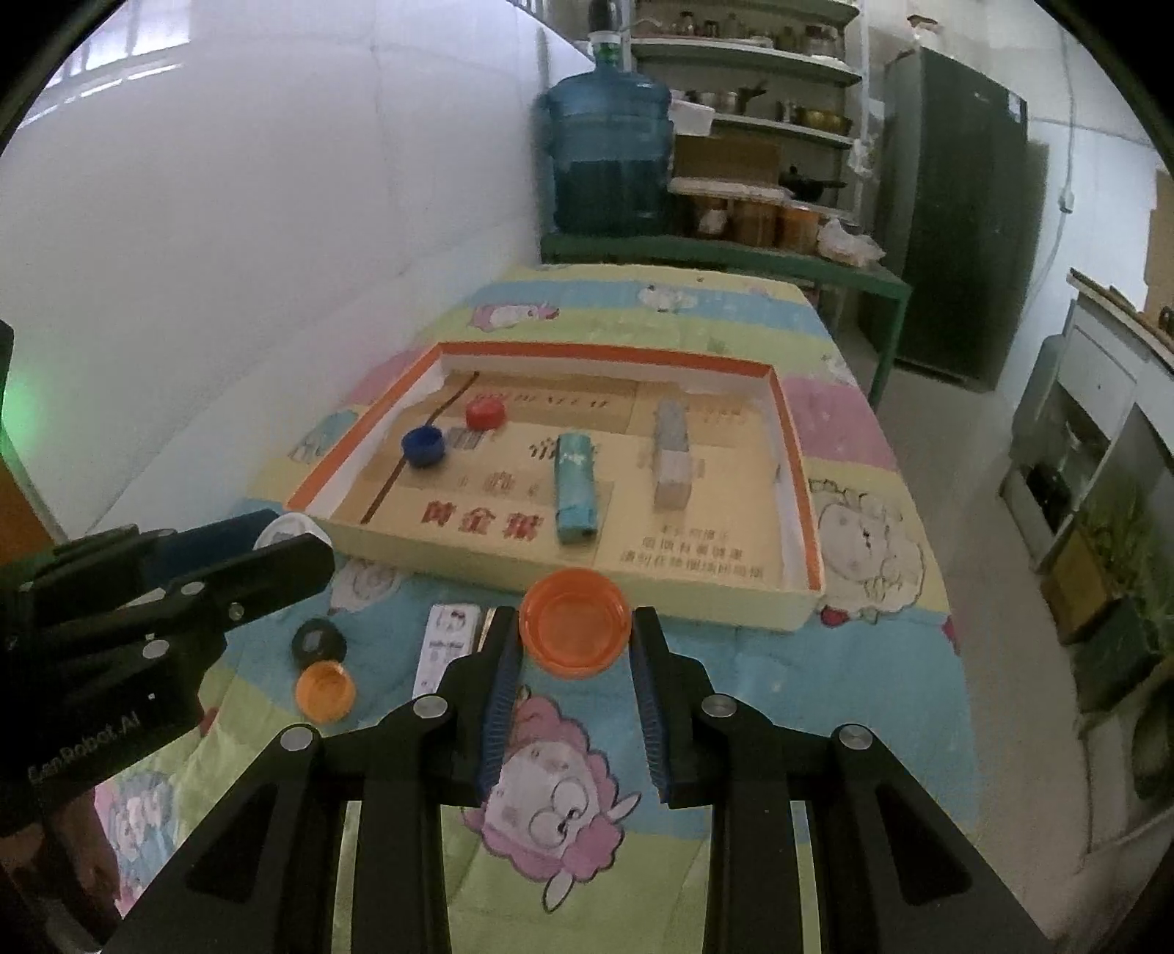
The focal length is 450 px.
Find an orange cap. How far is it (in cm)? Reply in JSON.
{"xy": [577, 617], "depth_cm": 12.0}
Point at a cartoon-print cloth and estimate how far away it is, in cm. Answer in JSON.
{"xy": [572, 859], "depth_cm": 13.3}
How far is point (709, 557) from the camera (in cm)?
23.8
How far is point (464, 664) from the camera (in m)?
0.092
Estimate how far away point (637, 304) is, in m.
0.531
